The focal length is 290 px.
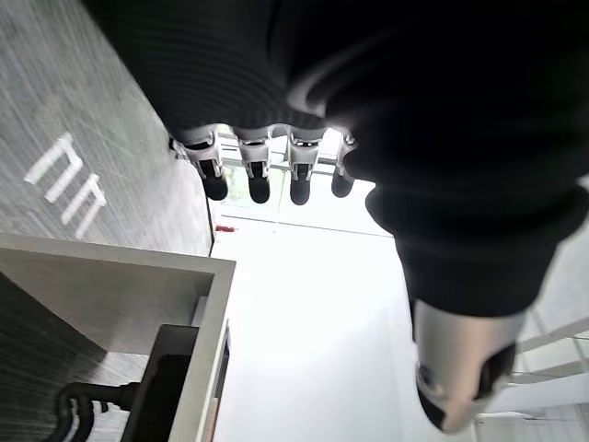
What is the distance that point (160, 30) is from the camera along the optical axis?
65mm

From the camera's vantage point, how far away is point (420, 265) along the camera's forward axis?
3.16 inches

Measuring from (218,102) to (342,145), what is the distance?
1.78 inches

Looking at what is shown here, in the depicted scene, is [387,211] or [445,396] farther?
[445,396]

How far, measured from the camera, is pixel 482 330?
3.31 inches

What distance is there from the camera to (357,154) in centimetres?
7.7

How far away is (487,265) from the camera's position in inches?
2.72

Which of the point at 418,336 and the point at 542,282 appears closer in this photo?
the point at 542,282

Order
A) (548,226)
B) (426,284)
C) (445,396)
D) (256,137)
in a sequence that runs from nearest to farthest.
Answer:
(548,226), (426,284), (445,396), (256,137)

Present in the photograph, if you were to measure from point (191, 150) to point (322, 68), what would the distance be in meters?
0.09

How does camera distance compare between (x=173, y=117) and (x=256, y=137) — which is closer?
(x=173, y=117)

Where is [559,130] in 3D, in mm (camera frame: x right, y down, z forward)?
(45, -18, 50)

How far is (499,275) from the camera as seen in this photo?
0.232ft

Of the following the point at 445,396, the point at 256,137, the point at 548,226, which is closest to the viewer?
the point at 548,226

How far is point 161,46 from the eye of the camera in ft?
0.23

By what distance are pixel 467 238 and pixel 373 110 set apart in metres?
0.04

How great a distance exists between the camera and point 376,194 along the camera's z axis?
81 millimetres

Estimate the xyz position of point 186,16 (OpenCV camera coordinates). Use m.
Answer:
(-0.024, -0.047, 0.061)

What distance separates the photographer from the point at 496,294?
0.242 ft

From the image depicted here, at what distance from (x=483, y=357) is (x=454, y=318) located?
0.061ft

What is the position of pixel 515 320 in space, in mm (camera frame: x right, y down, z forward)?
(63, 24, 84)

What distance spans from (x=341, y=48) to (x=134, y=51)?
0.05 metres
